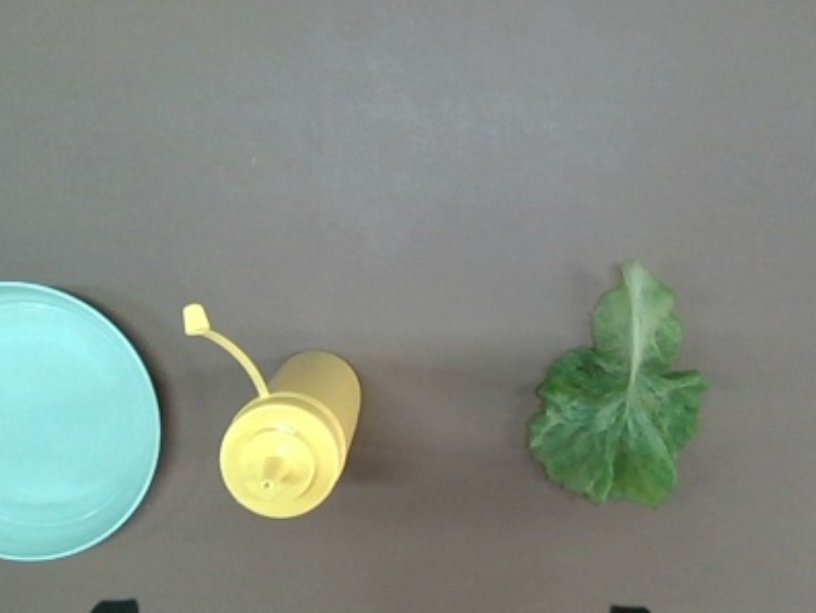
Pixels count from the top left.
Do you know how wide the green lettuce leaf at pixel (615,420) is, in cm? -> About 10.5 centimeters across.
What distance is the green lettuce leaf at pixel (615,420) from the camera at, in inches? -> 21.7 inches from the camera.
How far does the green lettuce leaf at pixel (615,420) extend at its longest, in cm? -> around 15.7 centimeters
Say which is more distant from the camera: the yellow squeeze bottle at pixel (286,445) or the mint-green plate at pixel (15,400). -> It would be the mint-green plate.
